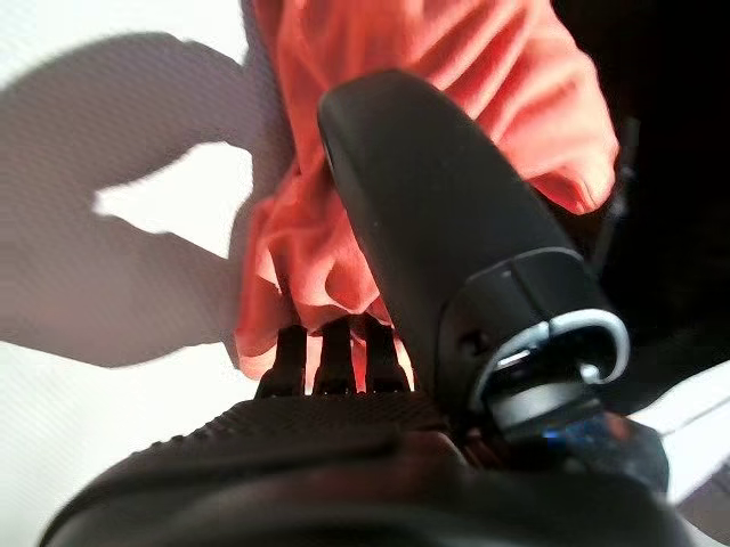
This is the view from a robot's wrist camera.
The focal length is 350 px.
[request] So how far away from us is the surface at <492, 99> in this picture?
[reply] 10.7 cm
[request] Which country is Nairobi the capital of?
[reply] Kenya.
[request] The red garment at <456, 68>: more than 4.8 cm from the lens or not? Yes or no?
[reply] yes
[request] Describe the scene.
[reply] A black gripper is over a bunched-up, orange-red piece of fabric on a bright white surface. A large shadow falls across the surface on the left, and the upper right is very dark.
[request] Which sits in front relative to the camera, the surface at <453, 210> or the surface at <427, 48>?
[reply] the surface at <453, 210>
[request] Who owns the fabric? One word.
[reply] Can't tell.
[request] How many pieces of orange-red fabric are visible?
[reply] Just one.
